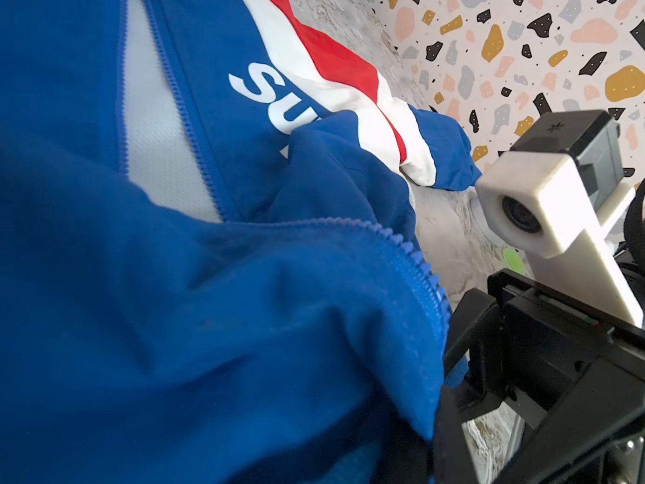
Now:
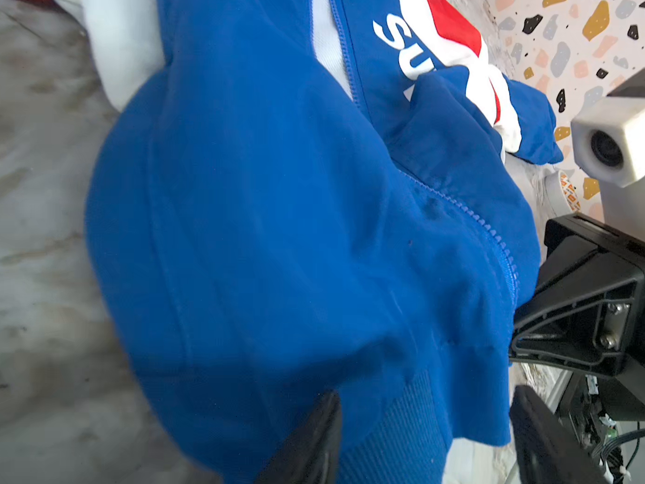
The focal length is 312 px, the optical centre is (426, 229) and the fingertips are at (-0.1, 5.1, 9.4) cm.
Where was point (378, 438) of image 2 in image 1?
out of view
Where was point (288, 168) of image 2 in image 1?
out of view
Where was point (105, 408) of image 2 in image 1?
out of view
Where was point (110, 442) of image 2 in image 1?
out of view
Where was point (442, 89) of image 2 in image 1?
[316, 147]
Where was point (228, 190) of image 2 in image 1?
out of view
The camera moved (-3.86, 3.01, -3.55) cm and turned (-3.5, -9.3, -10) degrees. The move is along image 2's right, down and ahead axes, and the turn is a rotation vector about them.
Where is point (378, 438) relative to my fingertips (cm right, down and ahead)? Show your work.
Match in image 1: out of view, so can't triangulate
Estimated depth ~ 10.3 cm
Right of the camera ~ -1.6 cm
Down from the camera ~ 6.4 cm
Offset = (right, down, depth) - fingertips = (-1.6, 6.4, 10.3) - (-0.1, 5.1, 9.4) = (-1.5, 1.3, 0.9) cm
Would closing now pinch that exact spot? maybe
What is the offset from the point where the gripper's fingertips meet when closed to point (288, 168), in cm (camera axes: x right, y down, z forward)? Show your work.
Match in image 1: out of view, so can't triangulate
Estimated depth ~ 10.8 cm
Right of the camera = (x - centre x) * depth / focal length = (288 - 426) * 10.8 / 312 = -4.8 cm
Down from the camera = (y - centre y) * depth / focal length = (168 - 229) * 10.8 / 312 = -2.1 cm
Offset = (right, down, depth) - fingertips = (-4.8, -2.1, 10.8) - (-0.1, 5.1, 9.4) = (-4.7, -7.2, 1.4) cm
Would closing now pinch that exact spot? no
